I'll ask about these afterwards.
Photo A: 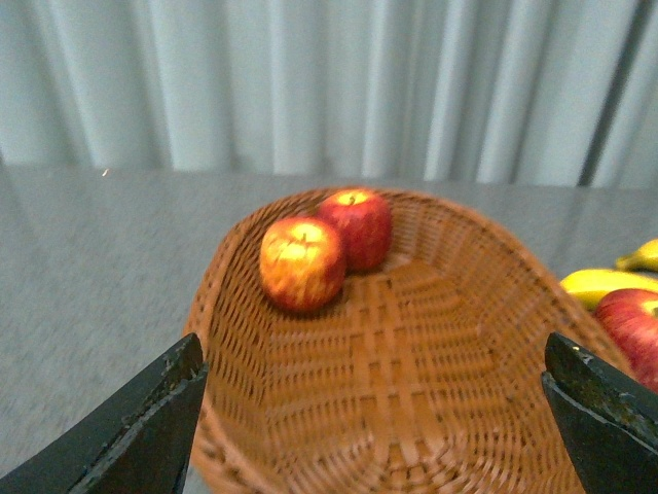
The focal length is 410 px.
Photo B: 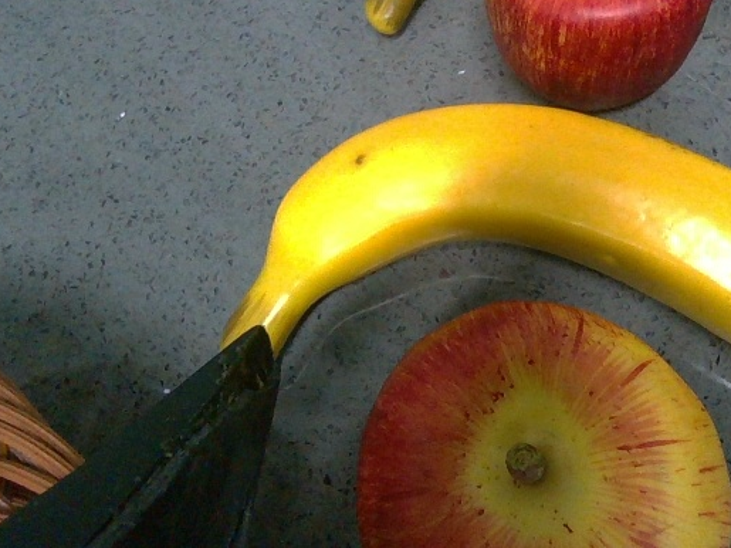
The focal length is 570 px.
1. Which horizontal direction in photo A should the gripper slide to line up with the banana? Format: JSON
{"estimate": "right"}
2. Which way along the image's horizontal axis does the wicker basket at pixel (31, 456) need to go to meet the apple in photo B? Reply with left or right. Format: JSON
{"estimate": "right"}
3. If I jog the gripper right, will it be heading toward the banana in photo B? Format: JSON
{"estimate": true}
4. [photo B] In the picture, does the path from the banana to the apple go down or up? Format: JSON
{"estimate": "down"}
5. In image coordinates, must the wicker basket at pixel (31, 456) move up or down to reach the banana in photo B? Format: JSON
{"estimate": "up"}
